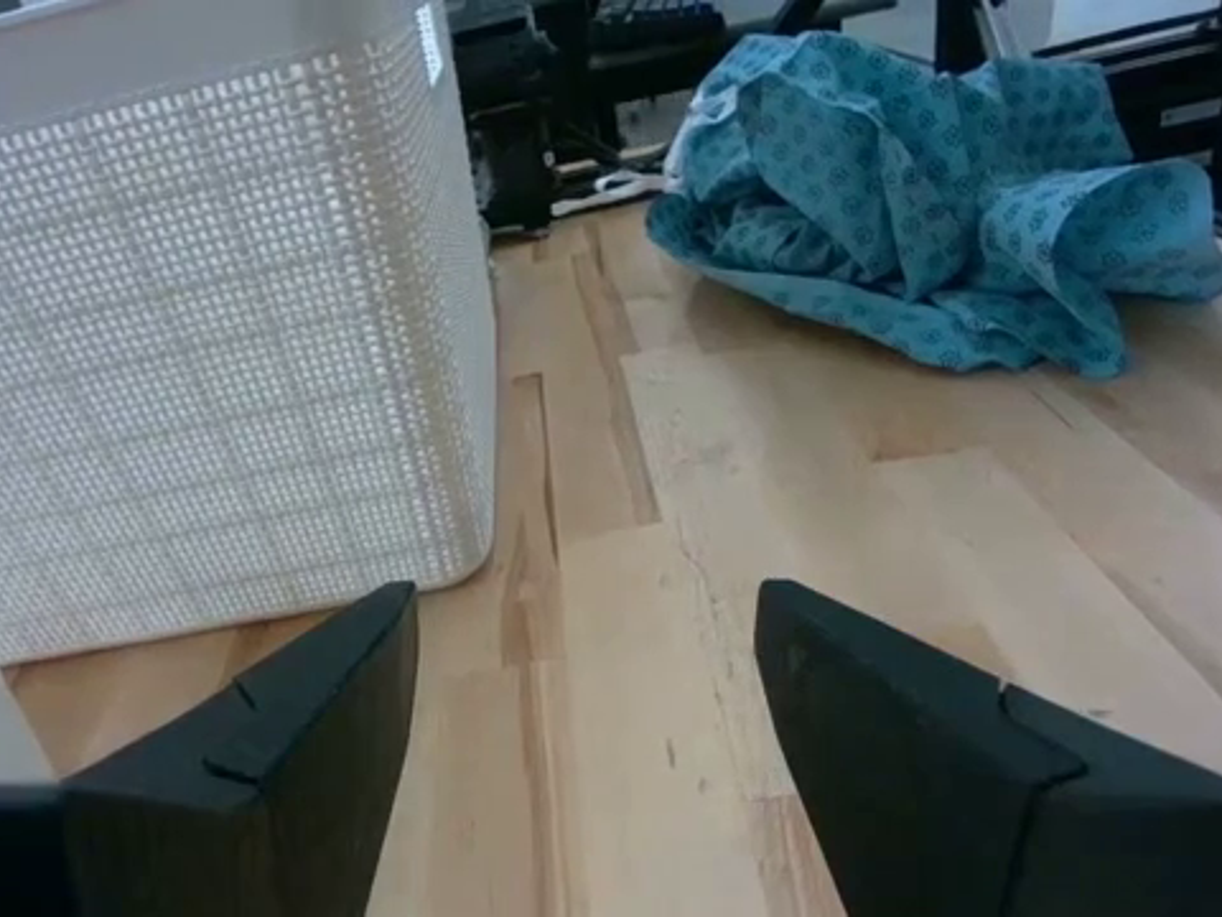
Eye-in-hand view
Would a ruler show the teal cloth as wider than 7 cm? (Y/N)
Y

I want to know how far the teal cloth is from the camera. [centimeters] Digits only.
37.7

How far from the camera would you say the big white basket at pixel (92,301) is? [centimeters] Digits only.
24.7

